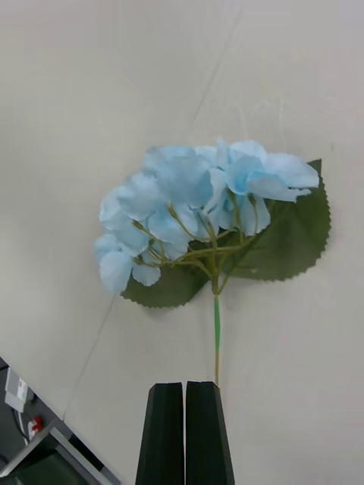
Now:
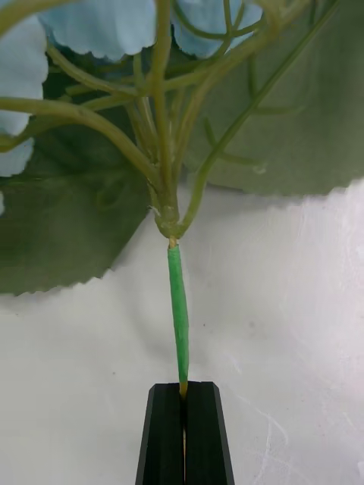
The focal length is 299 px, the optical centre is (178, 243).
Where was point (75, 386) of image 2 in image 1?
[173, 357]
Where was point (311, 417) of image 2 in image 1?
[281, 371]
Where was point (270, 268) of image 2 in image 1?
[253, 298]
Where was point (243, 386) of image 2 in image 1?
[248, 355]
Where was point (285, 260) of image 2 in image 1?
[259, 294]
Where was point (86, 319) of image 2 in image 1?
[178, 324]
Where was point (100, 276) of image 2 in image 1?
[183, 304]
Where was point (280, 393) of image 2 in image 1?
[265, 359]
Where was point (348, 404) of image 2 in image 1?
[297, 364]
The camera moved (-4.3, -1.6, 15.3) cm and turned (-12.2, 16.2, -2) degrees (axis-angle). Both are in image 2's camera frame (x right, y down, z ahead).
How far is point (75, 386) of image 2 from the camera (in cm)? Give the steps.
Same point in image 1: (173, 357)
Lens distortion: small
Without the rotation = (173, 357) rotated by (12.2, -16.2, 2) degrees = (85, 290)
Parallax in y = 290 - 386 = -96 px
Pixels from centre = 290 - 243 = 47 px
Depth = (focal length * move down - pixels from centre * move ahead) / parallax = (299 * (-1.6) - 47 * 15.3) / (-96) = (-478.4 - 719.1) / (-96) = -1197.5 / (-96) = 12.5 cm
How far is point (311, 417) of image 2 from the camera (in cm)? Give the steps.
Same point in image 1: (281, 371)
Lens distortion: small
Without the rotation = (281, 371) rotated by (12.2, -16.2, 2) degrees = (186, 298)
Parallax in x = 186 - 311 = -125 px
Pixels from centre = 186 - 178 = 8 px
Depth = (focal length * move right - pixels from centre * move ahead) / parallax = (299 * (-4.3) - 8 * 15.3) / (-125) = (-1285.7 - 122.4) / (-125) = -1408.1 / (-125) = 11.3 cm
